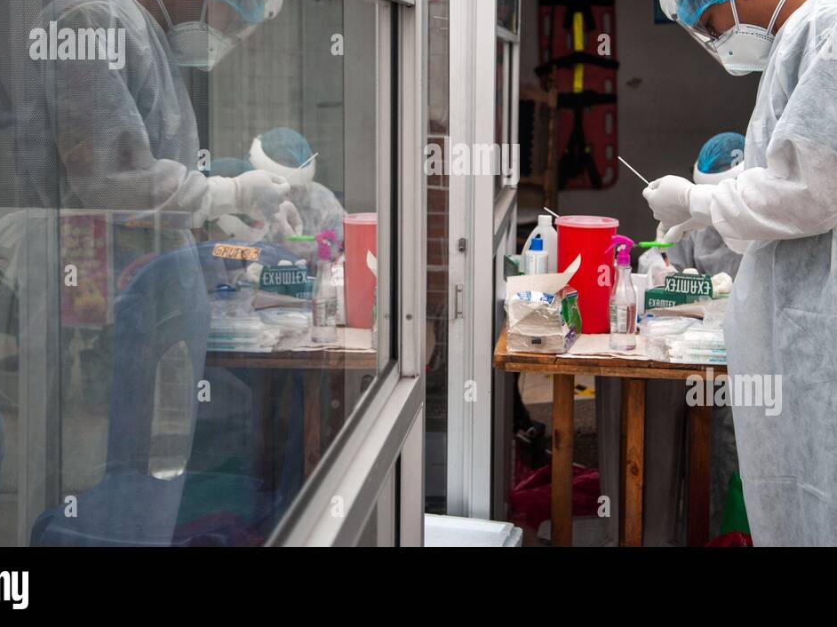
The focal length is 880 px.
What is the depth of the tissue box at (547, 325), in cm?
240.8
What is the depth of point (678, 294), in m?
2.701
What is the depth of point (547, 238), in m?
2.893
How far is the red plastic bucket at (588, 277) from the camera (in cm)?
262.7
